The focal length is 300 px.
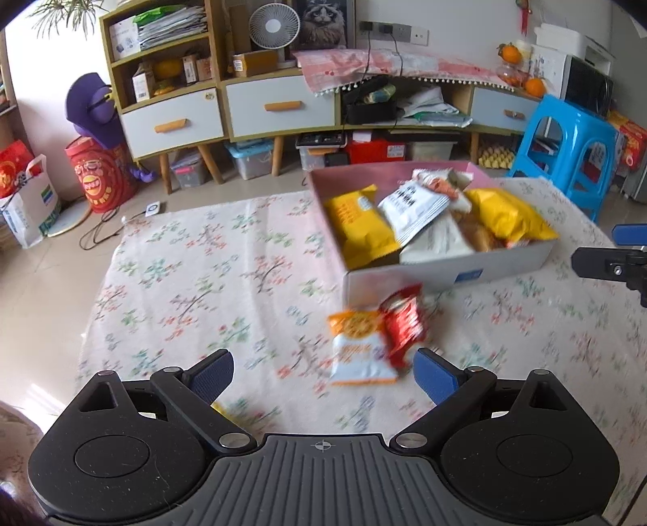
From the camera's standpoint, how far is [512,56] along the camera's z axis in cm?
90.9

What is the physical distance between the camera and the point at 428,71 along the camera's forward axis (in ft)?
2.829

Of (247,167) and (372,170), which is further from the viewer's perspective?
(247,167)

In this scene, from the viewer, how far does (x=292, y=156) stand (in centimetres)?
115.0

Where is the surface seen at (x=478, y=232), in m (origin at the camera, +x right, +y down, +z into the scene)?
(0.166, -0.051, 0.294)

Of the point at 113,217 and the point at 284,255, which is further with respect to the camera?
the point at 113,217

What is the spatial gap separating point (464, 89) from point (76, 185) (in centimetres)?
185.7

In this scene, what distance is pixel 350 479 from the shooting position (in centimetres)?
4.8

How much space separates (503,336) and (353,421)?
15.9 centimetres

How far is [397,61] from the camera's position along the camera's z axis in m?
0.851

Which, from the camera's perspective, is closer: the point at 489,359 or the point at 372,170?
the point at 489,359

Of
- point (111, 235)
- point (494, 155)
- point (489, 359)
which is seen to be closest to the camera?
point (489, 359)

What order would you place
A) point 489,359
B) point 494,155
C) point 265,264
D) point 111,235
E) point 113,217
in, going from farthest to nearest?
1. point 494,155
2. point 113,217
3. point 111,235
4. point 265,264
5. point 489,359

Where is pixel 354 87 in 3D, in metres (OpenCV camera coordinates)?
(0.101, -0.659, 0.880)

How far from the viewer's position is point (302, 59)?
2.710 ft

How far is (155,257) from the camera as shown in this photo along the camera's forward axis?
342mm

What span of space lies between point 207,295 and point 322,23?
118.0 centimetres

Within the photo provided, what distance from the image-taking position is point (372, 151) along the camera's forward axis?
107.7 cm

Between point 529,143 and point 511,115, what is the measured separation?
0.151 meters

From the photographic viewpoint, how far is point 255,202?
40.7 centimetres

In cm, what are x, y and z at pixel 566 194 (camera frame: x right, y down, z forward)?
(90.2, -31.9, 82.2)

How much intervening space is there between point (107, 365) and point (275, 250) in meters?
0.227

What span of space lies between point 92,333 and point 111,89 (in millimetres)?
973
